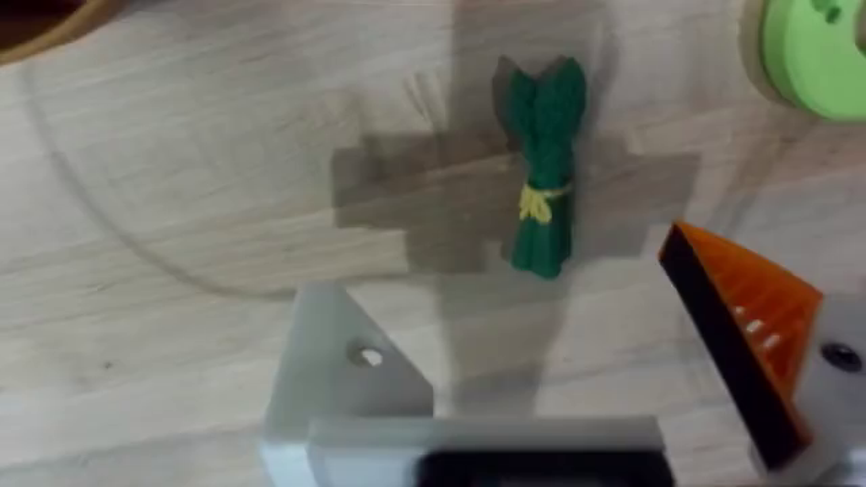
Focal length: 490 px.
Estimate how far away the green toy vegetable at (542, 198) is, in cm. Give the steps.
True span ≈ 9.5 cm
Opposite edges: (542, 72), (542, 276)
Apparent span = 276 − 72 = 204 px
Distance from the camera = focal length × true span / apparent span = 490 × 9.5 / 204 = 22.8 cm
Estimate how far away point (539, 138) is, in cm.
21.7
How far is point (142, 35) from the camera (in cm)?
21.1
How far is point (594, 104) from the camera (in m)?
0.232
